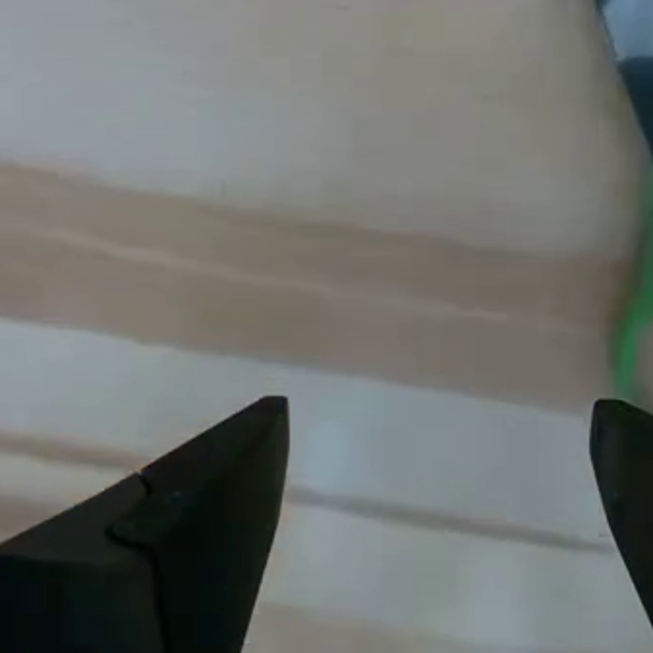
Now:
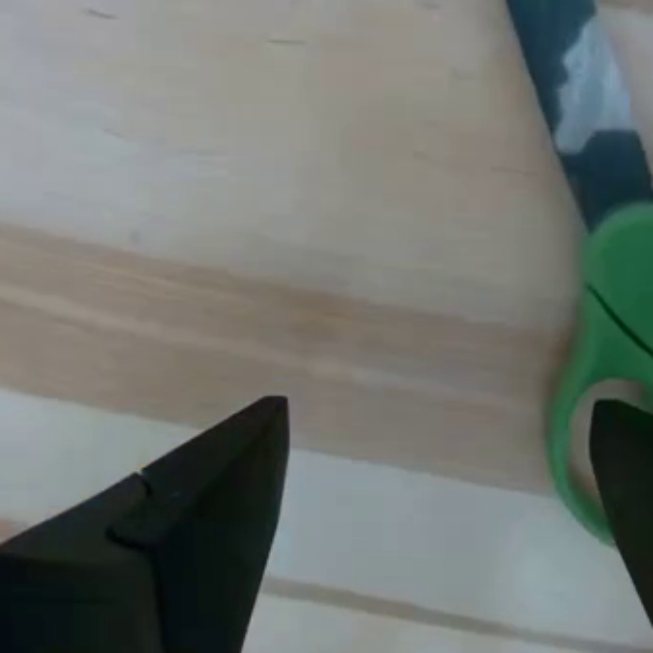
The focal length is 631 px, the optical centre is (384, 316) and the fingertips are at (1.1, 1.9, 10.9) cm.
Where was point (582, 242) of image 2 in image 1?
[647, 172]
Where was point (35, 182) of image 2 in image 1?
[126, 143]
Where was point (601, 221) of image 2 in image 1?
out of view
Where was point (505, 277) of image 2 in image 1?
[570, 205]
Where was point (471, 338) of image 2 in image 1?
[535, 266]
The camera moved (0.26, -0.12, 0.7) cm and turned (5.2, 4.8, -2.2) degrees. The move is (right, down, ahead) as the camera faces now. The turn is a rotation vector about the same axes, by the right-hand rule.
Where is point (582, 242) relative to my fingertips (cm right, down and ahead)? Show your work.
Same point in image 1: (647, 172)
Lens distortion: small
Without the rotation = (647, 172) rotated by (-5.2, -4.8, 2.2) degrees = (587, 243)
Parallax in x = 587 - 582 = 5 px, too small to triangulate
Depth: about 10.9 cm
Right of the camera = (x - centre x) * depth / focal length = (582 - 384) * 10.9 / 631 = 3.4 cm
Down from the camera = (y - centre y) * depth / focal length = (242 - 316) * 10.9 / 631 = -1.3 cm
Offset = (right, down, depth) - fingertips = (3.4, -1.3, 10.9) - (1.1, 1.9, 10.9) = (2.3, -3.2, 0.0) cm
Between the fingers? no
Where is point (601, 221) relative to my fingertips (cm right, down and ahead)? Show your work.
Same point in image 1: out of view, so can't triangulate
Depth: about 10.3 cm
Right of the camera = (x - centre x) * depth / focal length = (601 - 384) * 10.3 / 631 = 3.5 cm
Down from the camera = (y - centre y) * depth / focal length = (221 - 316) * 10.3 / 631 = -1.6 cm
Offset = (right, down, depth) - fingertips = (3.5, -1.6, 10.3) - (1.1, 1.9, 10.9) = (2.4, -3.5, -0.6) cm
Between the fingers? no
